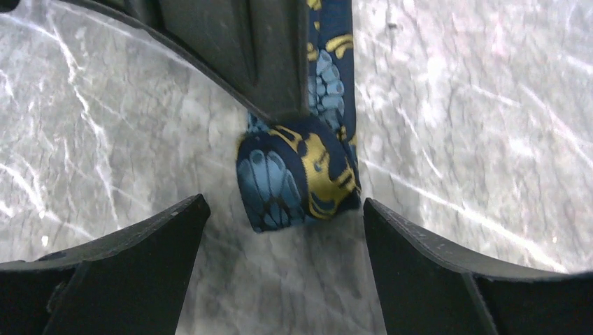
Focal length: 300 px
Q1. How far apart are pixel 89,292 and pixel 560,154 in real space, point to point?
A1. 22.7 centimetres

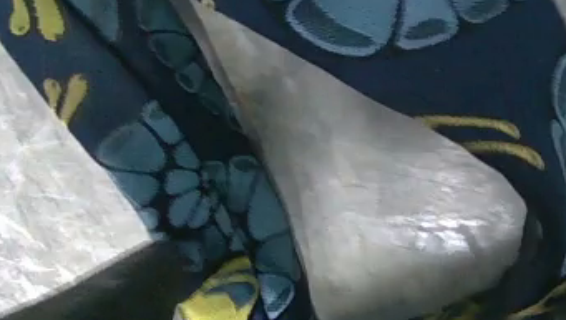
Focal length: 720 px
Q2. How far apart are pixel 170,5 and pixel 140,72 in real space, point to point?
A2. 1.6 centimetres

